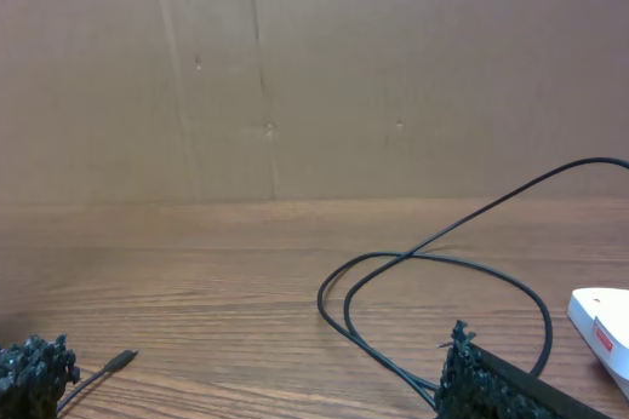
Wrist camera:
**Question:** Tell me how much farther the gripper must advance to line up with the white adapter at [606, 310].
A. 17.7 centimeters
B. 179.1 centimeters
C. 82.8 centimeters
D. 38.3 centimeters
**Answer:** A

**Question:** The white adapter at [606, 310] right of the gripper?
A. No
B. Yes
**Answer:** B

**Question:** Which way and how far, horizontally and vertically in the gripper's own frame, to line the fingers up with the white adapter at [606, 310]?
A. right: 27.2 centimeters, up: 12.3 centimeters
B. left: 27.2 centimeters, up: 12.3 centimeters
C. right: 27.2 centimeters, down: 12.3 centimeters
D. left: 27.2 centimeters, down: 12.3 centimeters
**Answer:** C

